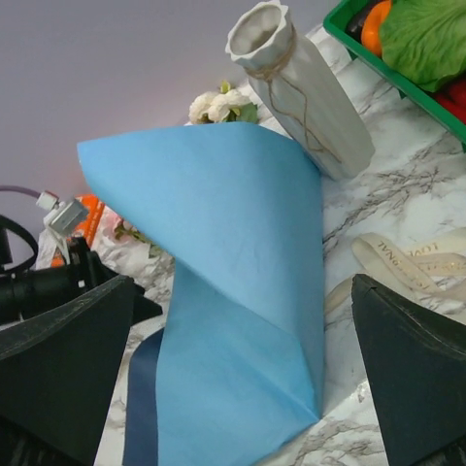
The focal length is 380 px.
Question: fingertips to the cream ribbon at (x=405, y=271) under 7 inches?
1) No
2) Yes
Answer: 1

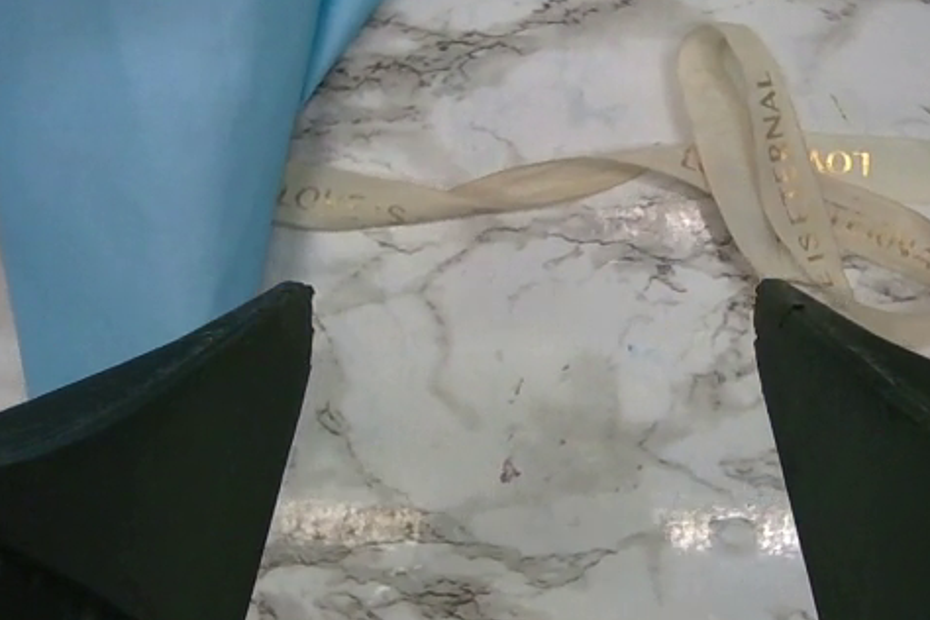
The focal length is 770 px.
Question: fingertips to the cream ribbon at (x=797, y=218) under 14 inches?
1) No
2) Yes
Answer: 2

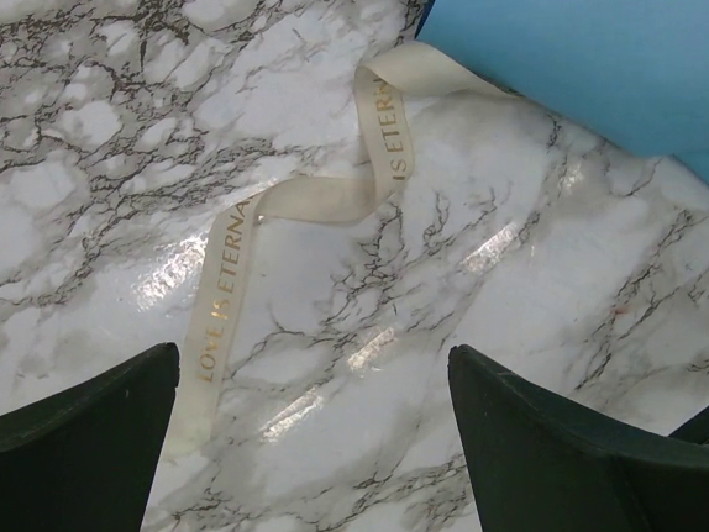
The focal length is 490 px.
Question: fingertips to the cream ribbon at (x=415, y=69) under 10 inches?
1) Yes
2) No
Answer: 1

